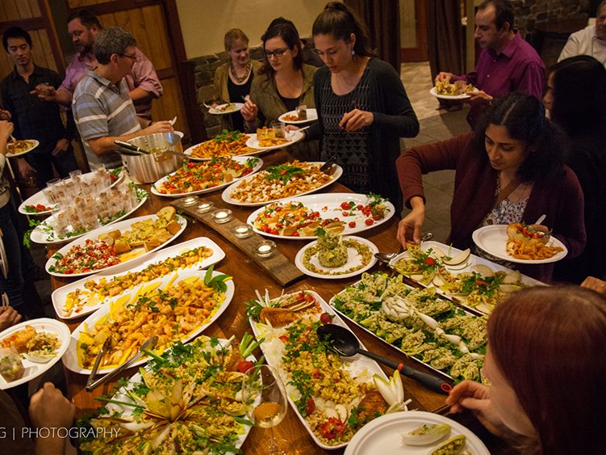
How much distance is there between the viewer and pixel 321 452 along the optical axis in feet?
5.25

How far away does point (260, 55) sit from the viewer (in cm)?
823

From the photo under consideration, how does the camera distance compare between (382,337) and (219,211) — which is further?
(219,211)

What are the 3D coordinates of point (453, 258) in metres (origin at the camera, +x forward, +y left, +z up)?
(2.47, -0.76, -0.15)

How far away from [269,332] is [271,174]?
5.80 ft

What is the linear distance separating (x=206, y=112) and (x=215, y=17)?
155cm

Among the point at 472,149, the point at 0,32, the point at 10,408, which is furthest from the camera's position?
the point at 0,32

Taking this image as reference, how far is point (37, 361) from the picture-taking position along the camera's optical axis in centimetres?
205

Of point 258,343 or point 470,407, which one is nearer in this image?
point 470,407

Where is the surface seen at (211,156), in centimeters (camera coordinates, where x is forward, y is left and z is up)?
(421, 79, 62)

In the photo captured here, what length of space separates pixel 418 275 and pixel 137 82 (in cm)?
524

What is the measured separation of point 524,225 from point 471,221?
0.41m

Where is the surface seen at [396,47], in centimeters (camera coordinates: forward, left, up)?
(870, -167, 321)

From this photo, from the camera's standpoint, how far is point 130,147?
3.79m

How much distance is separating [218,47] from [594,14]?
7.46m

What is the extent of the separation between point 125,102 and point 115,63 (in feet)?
1.14

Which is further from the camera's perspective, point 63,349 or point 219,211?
point 219,211

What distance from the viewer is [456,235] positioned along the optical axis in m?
3.04

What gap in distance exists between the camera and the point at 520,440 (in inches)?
48.3

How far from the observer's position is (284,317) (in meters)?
2.16

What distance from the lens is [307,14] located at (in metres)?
8.60

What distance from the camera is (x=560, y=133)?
106 inches

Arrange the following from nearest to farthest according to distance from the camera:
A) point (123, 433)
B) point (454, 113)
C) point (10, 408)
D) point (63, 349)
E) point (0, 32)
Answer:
point (10, 408), point (123, 433), point (63, 349), point (0, 32), point (454, 113)
